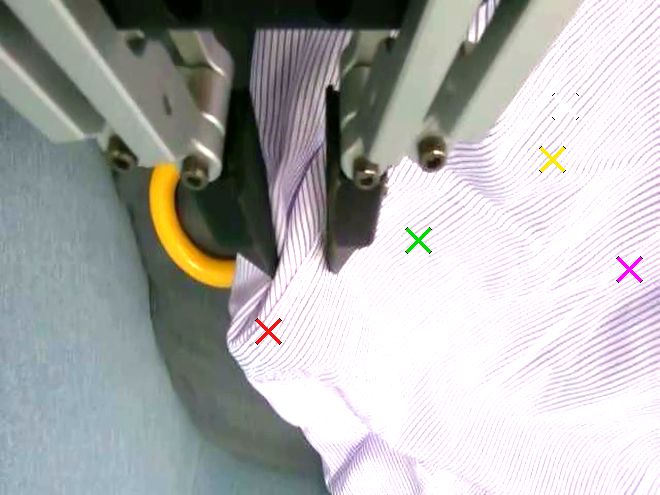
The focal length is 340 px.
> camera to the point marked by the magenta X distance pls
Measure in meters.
0.20 metres
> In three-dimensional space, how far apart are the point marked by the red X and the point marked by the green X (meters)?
0.09 metres
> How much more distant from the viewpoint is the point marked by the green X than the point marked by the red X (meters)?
0.03 metres
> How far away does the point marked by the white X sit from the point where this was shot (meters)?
0.15 metres
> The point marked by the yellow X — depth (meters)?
0.16 metres
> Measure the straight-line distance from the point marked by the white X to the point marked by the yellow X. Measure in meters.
0.02 metres
